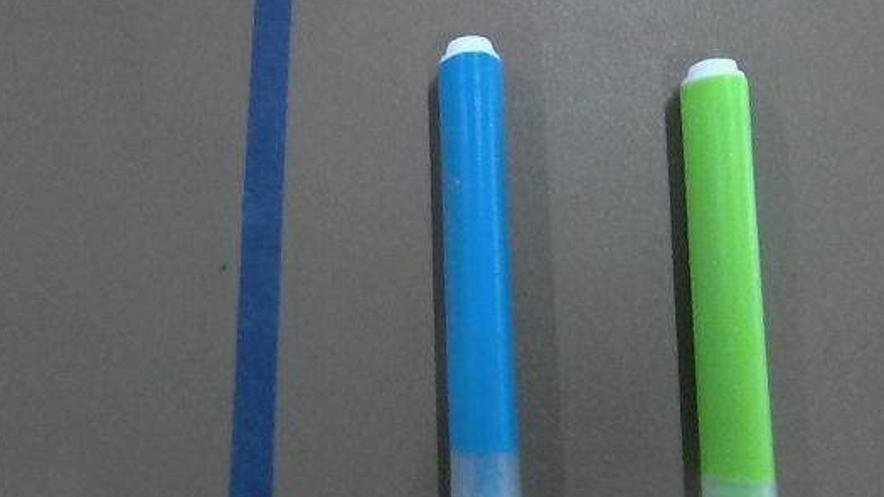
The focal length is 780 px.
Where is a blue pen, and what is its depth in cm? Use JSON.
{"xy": [485, 462], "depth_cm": 16.8}
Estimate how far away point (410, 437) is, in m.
0.182
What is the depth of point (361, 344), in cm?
18.7
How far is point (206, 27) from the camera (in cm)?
20.6
